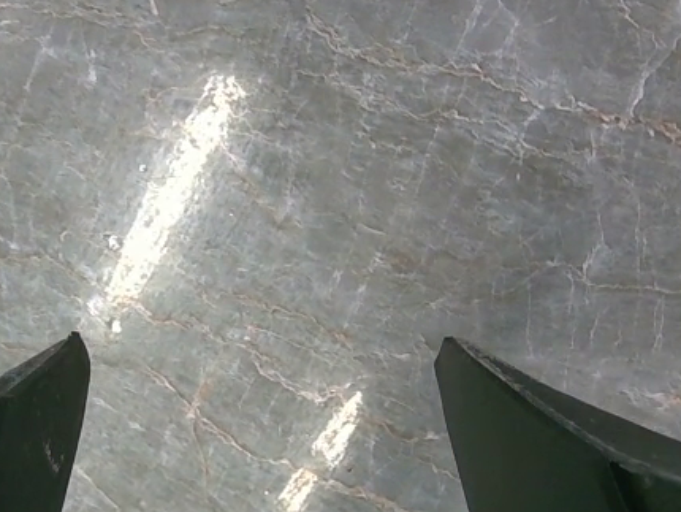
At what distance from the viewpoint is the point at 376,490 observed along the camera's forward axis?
0.934 feet

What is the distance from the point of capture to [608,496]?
0.261 ft

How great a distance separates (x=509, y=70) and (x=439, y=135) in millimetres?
36

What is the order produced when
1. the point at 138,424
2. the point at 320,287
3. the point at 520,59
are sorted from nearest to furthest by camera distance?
the point at 520,59
the point at 320,287
the point at 138,424

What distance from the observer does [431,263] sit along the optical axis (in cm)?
26.9

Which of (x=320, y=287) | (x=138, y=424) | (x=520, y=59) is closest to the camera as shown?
(x=520, y=59)

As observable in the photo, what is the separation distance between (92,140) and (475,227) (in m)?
0.178

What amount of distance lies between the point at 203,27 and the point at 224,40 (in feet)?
0.036

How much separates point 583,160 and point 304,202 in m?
0.113

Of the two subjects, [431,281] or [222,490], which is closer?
[431,281]

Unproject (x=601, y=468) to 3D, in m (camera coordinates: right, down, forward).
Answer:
(0.033, 0.027, 0.081)

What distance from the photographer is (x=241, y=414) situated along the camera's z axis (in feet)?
0.947

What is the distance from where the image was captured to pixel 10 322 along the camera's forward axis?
29.9cm

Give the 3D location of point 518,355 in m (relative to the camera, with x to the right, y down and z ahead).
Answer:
(0.074, 0.042, 0.269)

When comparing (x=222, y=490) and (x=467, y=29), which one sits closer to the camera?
(x=467, y=29)

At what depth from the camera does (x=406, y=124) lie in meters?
0.263

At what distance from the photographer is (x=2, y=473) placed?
9.5 cm

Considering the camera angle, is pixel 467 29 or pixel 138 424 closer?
pixel 467 29

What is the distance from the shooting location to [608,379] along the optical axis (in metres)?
0.266

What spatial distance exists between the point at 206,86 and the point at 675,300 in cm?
21.3

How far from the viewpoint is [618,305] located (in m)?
0.262

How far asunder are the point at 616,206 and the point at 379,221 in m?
0.093

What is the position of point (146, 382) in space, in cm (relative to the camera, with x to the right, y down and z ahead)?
(-9.5, 6.2, 29.3)
